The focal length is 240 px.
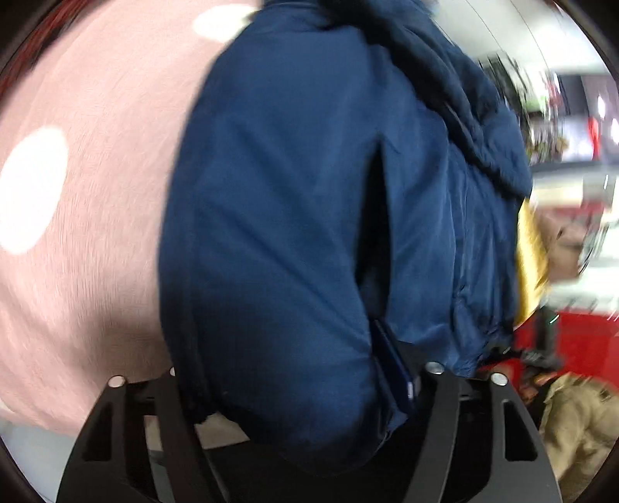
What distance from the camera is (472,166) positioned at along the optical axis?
0.951 ft

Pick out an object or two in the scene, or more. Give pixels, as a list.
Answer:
- navy blue jacket (293, 185)
- pink white-dotted blanket (89, 163)

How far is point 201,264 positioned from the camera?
94mm

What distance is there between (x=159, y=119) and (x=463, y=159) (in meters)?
0.372

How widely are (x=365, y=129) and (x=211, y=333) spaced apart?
0.161 meters

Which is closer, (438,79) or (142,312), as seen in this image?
(142,312)

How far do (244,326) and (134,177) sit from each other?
0.105 metres

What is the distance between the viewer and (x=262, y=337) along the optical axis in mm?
91

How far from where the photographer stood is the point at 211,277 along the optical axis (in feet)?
0.305

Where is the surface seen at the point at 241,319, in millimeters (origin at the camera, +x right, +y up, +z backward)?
(-27, -24, -91)

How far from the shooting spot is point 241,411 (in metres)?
0.085

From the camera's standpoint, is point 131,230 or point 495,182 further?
point 495,182

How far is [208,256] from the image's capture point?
95mm

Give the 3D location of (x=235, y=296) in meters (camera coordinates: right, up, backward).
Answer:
(-0.030, -0.015, -0.092)

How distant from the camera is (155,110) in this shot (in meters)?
0.105

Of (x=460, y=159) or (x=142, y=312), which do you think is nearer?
(x=142, y=312)

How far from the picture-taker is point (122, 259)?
0.099m

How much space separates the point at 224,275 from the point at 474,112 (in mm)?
447
